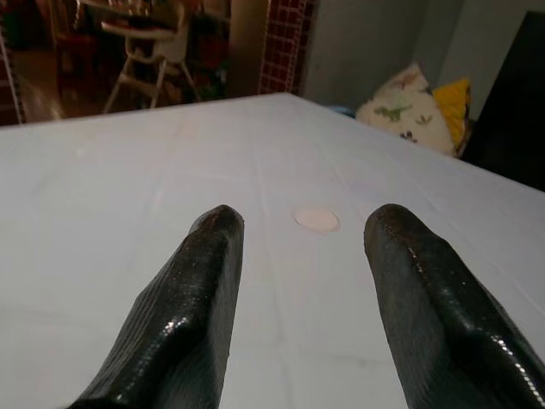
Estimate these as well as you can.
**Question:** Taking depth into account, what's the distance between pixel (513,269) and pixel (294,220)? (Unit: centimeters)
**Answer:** 23.0 centimeters

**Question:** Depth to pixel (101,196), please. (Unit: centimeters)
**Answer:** 35.6 centimeters

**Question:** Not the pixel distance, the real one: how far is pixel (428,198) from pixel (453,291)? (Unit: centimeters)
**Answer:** 45.3 centimeters

